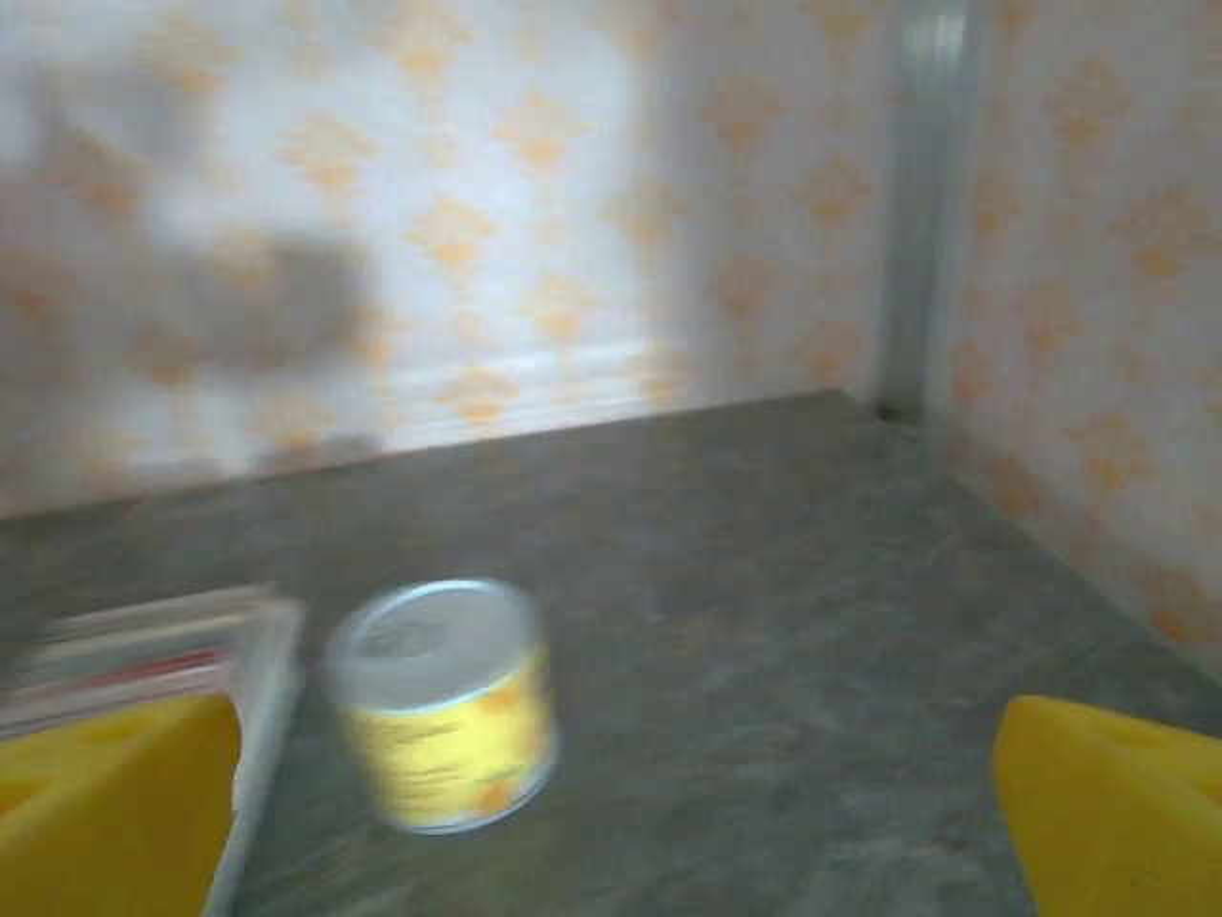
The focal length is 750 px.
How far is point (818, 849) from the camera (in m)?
0.256
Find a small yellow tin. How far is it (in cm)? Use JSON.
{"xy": [443, 702], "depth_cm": 25.2}
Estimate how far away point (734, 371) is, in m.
0.614
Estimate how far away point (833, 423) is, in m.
0.549
